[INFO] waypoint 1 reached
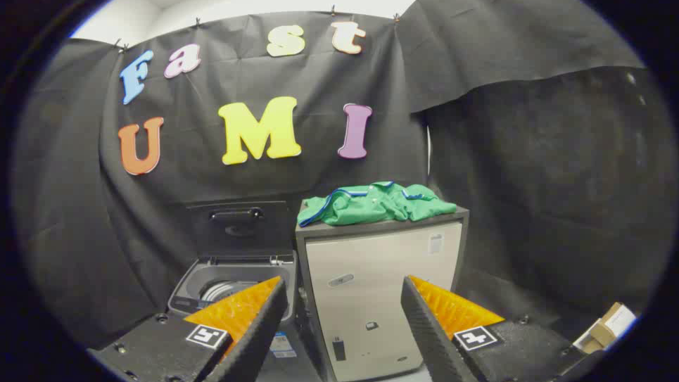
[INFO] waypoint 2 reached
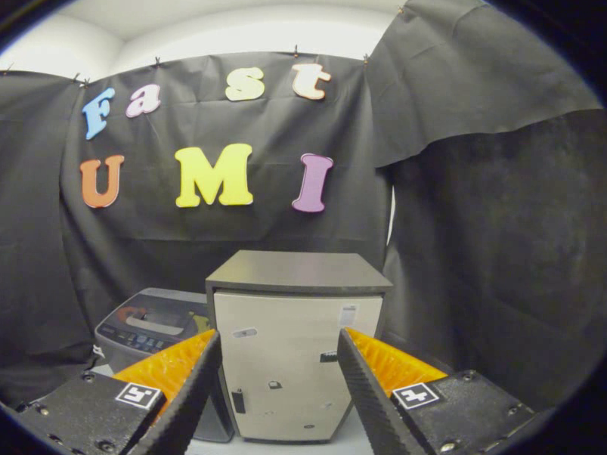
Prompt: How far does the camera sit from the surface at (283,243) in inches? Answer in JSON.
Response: {"answer_in": 33.9}

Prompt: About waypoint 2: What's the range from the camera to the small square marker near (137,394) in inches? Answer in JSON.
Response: {"answer_in": 2.0}

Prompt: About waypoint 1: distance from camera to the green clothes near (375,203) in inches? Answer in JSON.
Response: {"answer_in": 18.9}

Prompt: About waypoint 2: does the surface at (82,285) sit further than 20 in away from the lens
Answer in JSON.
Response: {"answer": true}

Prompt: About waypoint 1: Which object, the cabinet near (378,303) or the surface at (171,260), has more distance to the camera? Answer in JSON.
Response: {"answer": "surface at (171,260)"}

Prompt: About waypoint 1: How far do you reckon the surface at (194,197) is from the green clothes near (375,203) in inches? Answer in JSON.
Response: {"answer_in": 35.0}

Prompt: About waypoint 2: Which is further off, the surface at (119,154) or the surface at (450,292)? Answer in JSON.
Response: {"answer": "surface at (119,154)"}

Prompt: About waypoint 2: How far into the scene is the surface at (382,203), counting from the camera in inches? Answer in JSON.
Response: {"answer_in": 33.4}

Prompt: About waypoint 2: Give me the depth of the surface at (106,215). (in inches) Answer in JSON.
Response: {"answer_in": 30.5}

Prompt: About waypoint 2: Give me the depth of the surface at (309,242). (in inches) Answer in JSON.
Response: {"answer_in": 34.2}

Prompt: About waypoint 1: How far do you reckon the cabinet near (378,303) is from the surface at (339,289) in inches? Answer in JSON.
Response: {"answer_in": 4.2}

